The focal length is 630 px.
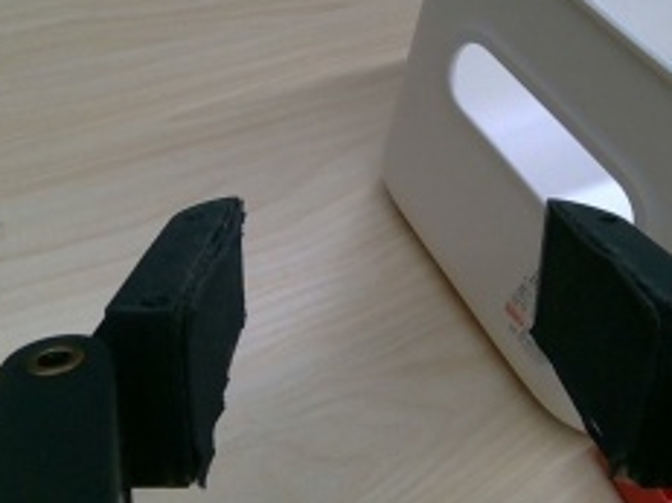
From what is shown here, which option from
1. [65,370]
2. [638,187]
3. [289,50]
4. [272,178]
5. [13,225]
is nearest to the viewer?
[65,370]

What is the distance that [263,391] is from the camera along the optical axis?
240mm

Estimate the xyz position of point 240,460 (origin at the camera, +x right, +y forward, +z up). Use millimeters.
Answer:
(-33, 224, -73)

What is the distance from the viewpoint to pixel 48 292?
250 millimetres

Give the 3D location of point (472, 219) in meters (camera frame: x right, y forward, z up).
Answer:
(0.051, 0.237, 0.012)

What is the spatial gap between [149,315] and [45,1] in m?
0.350

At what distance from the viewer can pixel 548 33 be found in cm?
17.3

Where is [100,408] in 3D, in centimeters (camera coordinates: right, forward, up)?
(-2.3, 6.3, -1.5)

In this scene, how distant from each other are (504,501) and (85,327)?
16.8 centimetres

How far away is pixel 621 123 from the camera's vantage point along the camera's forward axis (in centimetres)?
16.2

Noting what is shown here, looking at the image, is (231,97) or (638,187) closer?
(638,187)

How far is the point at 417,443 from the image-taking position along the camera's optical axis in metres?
0.238

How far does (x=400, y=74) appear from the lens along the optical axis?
36.5cm

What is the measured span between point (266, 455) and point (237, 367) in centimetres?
3.5

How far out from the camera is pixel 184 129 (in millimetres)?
312

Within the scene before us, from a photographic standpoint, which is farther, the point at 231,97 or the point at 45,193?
the point at 231,97

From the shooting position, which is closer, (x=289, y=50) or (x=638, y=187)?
(x=638, y=187)

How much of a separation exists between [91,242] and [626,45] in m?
0.213

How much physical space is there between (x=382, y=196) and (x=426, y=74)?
8.2 cm

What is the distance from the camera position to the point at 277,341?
253mm

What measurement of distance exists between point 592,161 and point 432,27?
15.7cm

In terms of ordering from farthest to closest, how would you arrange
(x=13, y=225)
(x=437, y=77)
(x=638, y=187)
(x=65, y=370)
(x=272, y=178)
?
(x=272, y=178)
(x=13, y=225)
(x=437, y=77)
(x=638, y=187)
(x=65, y=370)

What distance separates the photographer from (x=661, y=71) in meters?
0.146
